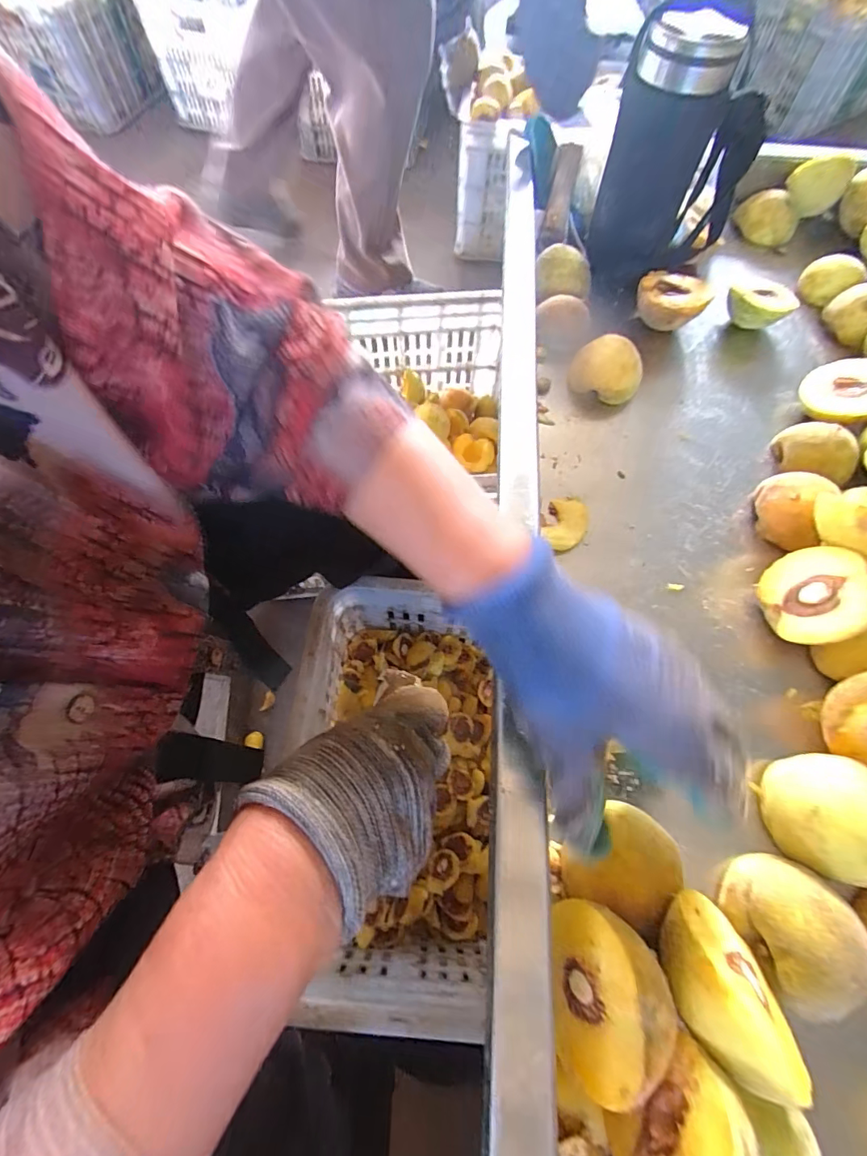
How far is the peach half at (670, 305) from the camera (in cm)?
45.5
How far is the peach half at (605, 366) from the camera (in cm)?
41.6
